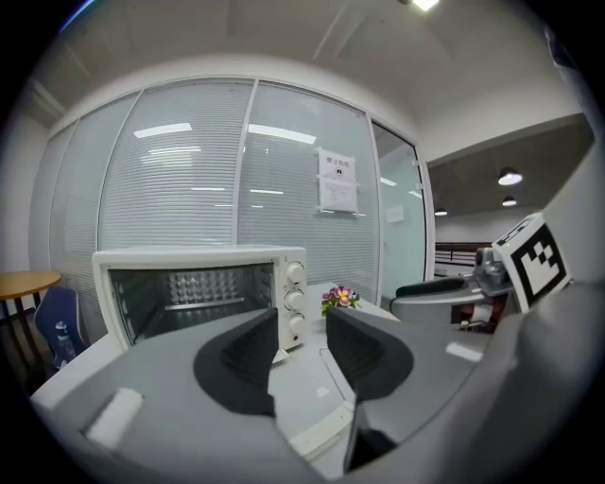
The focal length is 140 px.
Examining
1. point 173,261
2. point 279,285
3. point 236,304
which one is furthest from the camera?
point 236,304

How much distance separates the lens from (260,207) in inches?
31.24

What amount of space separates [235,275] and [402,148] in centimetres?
221.3

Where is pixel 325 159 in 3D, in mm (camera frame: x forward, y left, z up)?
(927, -150, 575)

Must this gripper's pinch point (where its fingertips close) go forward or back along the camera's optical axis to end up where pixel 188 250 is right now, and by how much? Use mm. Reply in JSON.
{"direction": "forward", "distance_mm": 90}

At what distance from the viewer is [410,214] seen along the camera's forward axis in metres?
1.537

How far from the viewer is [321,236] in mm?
926

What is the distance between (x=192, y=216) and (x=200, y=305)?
53.7cm

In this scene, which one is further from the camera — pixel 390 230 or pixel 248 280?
pixel 390 230

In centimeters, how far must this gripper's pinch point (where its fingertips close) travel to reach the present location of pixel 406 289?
12.8

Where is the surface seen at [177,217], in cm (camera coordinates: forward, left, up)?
(63.0, 70.8, 12.2)

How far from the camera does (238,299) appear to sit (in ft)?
1.412

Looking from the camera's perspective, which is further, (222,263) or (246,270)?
(246,270)

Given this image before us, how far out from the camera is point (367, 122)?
1095mm

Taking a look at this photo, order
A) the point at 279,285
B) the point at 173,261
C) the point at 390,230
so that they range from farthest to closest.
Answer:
the point at 390,230 > the point at 279,285 > the point at 173,261

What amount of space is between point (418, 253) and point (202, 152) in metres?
2.334

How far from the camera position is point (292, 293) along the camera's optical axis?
296mm

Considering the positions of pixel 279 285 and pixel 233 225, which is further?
pixel 233 225

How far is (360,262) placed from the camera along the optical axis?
3.409 ft

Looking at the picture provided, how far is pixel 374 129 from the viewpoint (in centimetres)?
123.7

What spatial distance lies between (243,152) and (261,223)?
17.96 inches

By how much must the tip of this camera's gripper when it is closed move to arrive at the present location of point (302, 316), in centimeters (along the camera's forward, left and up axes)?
(20.7, 1.2, -13.1)

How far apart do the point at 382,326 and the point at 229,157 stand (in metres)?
0.983

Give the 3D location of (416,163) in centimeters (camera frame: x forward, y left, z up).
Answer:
(143.7, -145.9, 100.4)

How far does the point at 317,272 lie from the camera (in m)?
0.915

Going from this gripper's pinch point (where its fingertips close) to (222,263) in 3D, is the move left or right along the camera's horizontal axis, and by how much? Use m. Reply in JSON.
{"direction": "left", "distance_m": 0.148}

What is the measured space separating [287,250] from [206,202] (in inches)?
26.87
